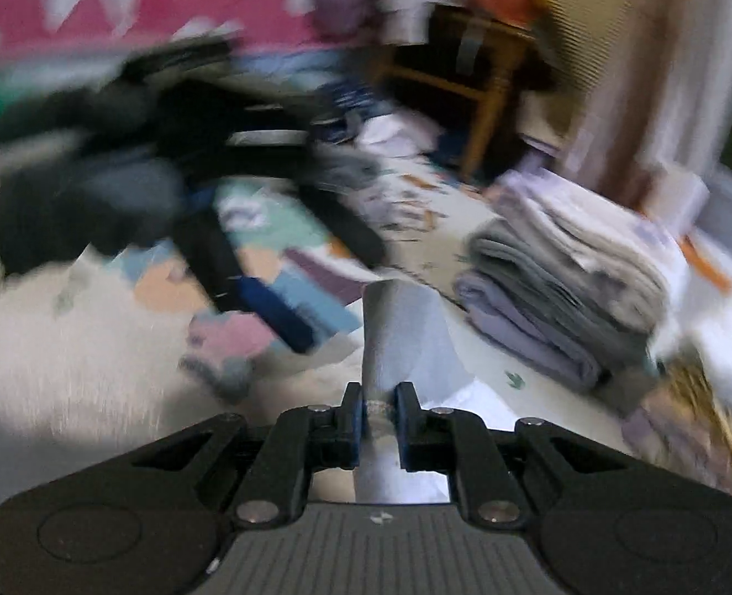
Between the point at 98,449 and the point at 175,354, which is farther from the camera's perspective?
the point at 175,354

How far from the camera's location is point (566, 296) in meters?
0.398

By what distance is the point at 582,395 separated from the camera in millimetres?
436

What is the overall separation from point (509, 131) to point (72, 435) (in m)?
1.109

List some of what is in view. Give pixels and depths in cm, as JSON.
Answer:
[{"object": "wooden chair", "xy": [488, 114], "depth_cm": 91.0}]

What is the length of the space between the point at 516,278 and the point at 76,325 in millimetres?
456

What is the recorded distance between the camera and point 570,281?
0.388m

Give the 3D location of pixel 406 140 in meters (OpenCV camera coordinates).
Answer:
(0.108, -0.425, 1.057)

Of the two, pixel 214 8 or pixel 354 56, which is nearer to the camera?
pixel 214 8

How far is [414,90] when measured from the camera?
3.684 feet

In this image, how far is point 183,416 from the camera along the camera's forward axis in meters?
0.296

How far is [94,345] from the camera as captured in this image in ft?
1.046

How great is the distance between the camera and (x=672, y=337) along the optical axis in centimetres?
30.5

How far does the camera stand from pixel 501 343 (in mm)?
452

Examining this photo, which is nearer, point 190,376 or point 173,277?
point 190,376

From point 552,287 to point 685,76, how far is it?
2.364 ft

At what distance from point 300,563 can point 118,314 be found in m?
0.395

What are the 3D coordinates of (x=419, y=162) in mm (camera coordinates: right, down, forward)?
(141, -356, 1043)
